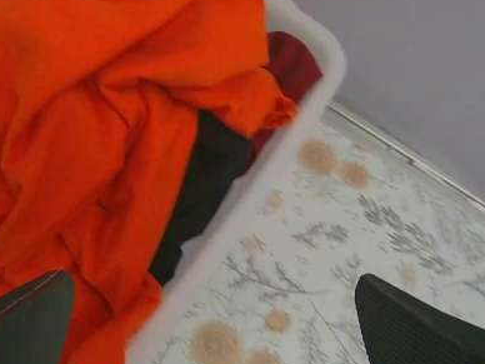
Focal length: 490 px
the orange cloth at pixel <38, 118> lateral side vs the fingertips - left
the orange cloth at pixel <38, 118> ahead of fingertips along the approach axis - 4 inches
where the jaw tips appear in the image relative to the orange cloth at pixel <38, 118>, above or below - below
